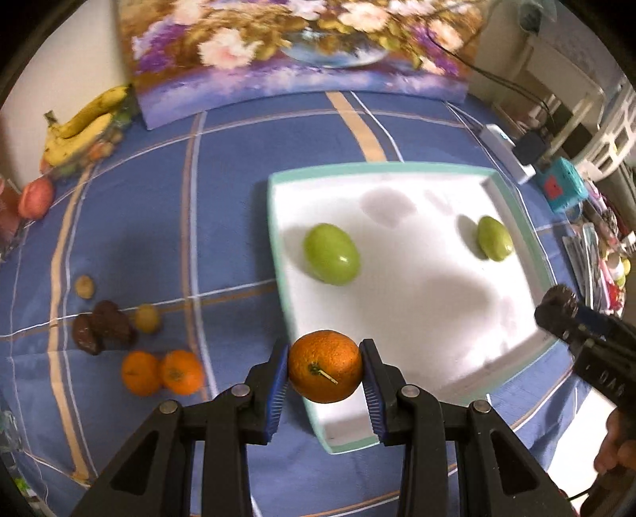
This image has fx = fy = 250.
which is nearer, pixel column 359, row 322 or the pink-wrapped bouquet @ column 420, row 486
This image doesn't seem to have a pink-wrapped bouquet in it.
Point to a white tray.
column 512, row 198
